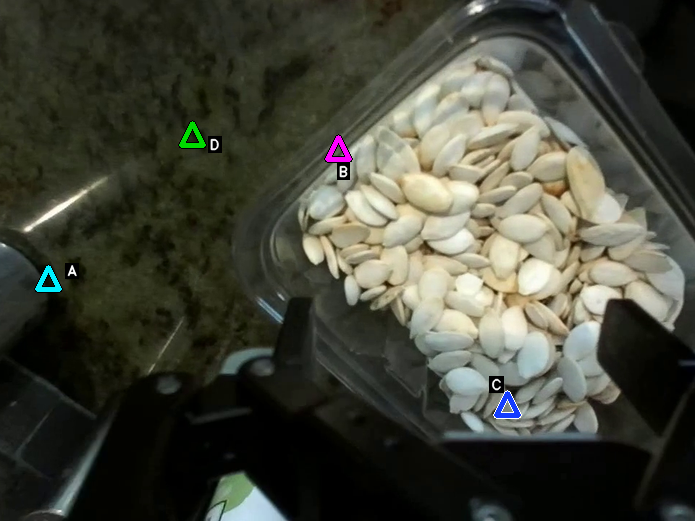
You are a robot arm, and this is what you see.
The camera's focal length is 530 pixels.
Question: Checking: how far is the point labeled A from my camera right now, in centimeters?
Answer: Around 28.0 cm.

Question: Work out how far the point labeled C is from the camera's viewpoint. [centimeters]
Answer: Around 22.7 cm.

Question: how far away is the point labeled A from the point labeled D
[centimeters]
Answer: Around 11.6 cm.

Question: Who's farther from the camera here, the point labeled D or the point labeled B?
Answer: The point labeled D.

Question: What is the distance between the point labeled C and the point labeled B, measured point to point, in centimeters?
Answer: Around 12.9 cm.

